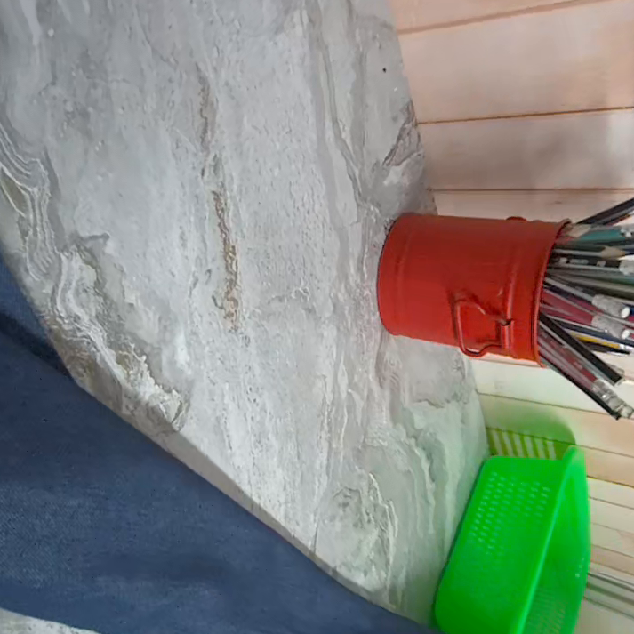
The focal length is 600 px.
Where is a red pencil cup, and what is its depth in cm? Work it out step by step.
Position in the image: (461, 276)
Opposite edges: (377, 276), (539, 292)
Apparent size = √((539 - 377)² + (292 - 276)²) = 163 px
Physical size ≈ 11.2 cm
Distance = focal length · physical size / apparent size = 600 · 11.2 / 163 = 41.2 cm
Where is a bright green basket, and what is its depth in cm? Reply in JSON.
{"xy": [508, 598], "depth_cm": 60.0}
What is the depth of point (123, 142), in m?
0.25
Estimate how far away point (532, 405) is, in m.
0.70
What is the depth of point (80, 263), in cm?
24.5
